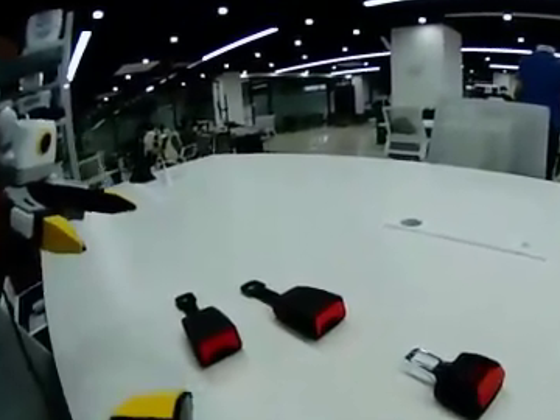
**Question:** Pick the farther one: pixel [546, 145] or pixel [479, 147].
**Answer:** pixel [479, 147]

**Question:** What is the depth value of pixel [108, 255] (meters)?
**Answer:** 0.634 metres

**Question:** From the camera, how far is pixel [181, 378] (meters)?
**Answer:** 0.283 metres

